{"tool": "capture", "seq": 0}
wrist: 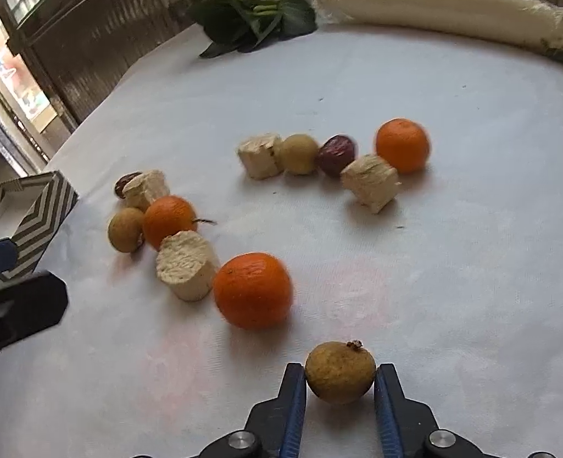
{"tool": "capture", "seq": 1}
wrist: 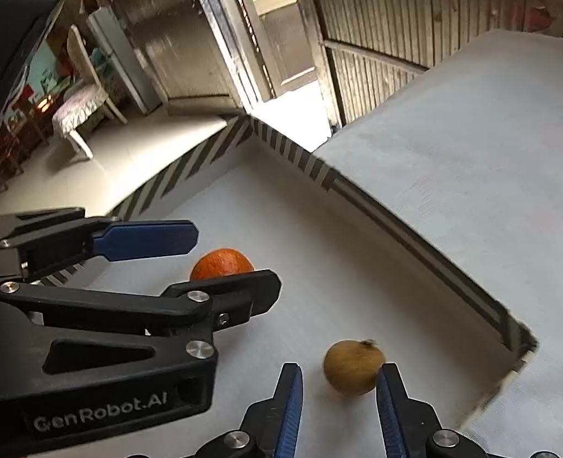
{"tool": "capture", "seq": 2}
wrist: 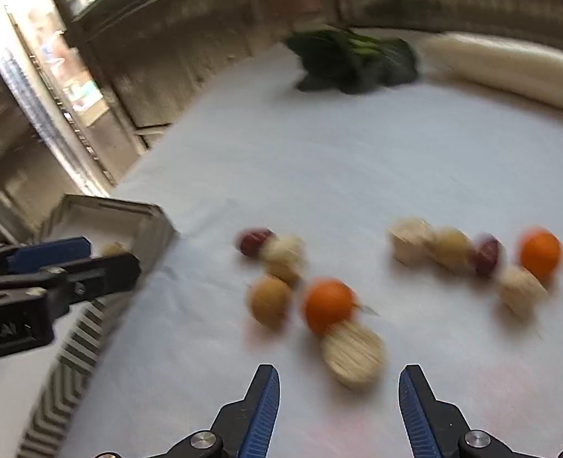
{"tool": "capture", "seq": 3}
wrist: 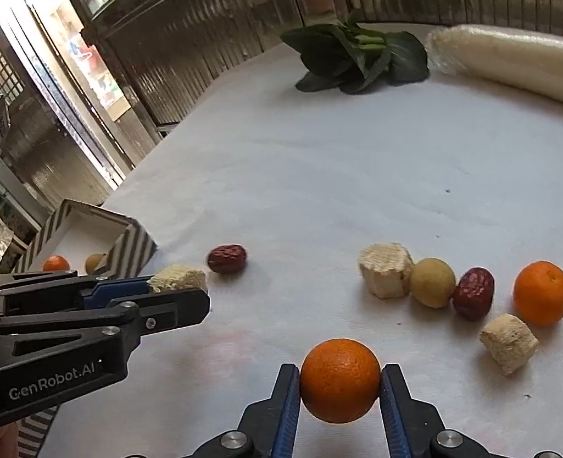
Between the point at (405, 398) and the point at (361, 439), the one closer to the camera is the point at (405, 398).
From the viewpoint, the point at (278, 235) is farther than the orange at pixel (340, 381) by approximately 5.2 in.
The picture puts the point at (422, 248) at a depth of 7.3 in.
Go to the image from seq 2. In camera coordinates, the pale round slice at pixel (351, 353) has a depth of 6.3 in.
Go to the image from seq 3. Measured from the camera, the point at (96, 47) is 37.2 in away.
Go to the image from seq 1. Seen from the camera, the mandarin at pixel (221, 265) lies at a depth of 6.2 in.
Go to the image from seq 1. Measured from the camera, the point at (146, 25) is 67.2 in away.
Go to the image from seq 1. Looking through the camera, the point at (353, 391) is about 4.3 in away.
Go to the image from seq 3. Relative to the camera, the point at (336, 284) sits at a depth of 7.5 in.
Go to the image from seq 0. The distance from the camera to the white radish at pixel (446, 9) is 10.8 in.
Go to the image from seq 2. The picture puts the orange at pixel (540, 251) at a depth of 6.2 in.
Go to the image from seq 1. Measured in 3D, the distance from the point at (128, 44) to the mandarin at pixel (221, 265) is 100.2 in.
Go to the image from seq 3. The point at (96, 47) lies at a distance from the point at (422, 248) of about 49.6 in.
